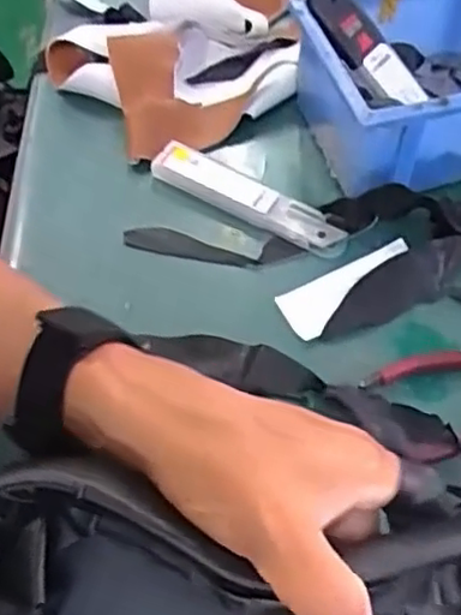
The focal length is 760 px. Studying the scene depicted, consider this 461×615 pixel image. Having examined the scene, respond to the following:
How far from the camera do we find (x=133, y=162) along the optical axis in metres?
0.50

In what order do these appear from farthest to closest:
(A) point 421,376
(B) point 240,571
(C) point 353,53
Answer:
(C) point 353,53, (A) point 421,376, (B) point 240,571

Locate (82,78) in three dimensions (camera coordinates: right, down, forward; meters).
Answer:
(-0.093, -0.145, 0.517)

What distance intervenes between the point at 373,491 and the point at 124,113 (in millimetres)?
335

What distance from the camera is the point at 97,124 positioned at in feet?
1.70

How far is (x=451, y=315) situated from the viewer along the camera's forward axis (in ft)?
1.41

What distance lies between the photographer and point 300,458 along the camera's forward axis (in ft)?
0.81

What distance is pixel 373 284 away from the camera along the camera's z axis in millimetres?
439

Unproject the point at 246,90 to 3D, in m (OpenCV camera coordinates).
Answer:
(0.012, -0.142, 0.521)

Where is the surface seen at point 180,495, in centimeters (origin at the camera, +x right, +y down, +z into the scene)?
(-1.6, 6.0, 24.1)

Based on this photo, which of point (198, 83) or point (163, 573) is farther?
point (198, 83)

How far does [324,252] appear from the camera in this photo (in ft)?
1.49

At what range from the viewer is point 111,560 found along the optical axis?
24.4 cm

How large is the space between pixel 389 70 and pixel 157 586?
346 millimetres

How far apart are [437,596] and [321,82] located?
1.101 ft

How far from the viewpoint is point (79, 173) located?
50.7 centimetres

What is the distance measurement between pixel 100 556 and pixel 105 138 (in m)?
0.33

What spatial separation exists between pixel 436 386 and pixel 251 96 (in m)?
0.23

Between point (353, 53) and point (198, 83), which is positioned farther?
point (198, 83)

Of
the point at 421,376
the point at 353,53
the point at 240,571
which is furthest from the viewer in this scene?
the point at 353,53

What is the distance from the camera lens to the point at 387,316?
0.43m

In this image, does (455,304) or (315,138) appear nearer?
(455,304)

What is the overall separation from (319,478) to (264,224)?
0.24 meters
